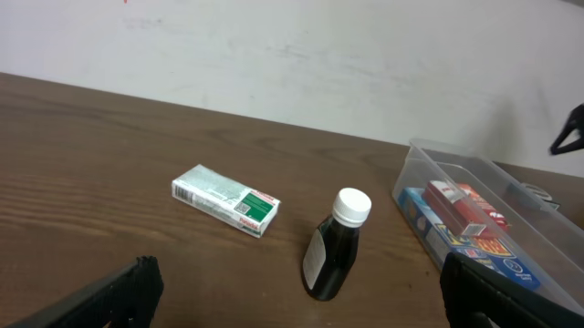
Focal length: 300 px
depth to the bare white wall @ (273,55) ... 0.55 metres.
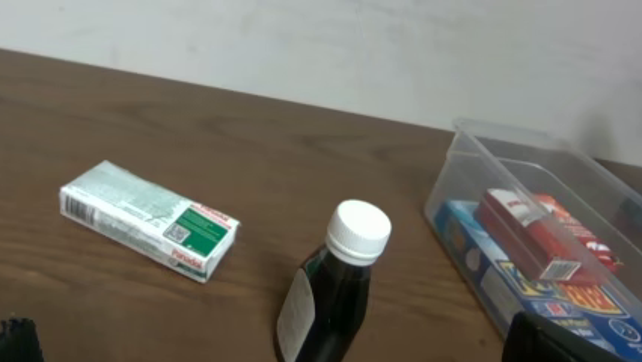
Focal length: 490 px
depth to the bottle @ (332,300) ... 0.26 metres.
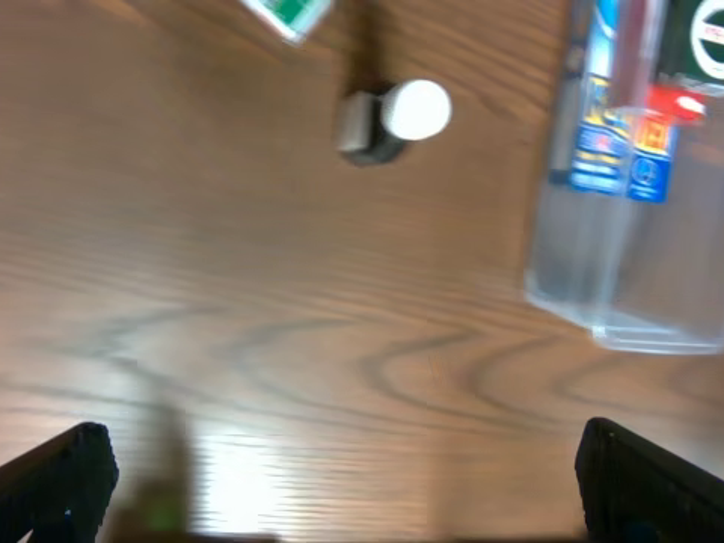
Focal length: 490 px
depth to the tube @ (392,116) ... 0.27 metres.
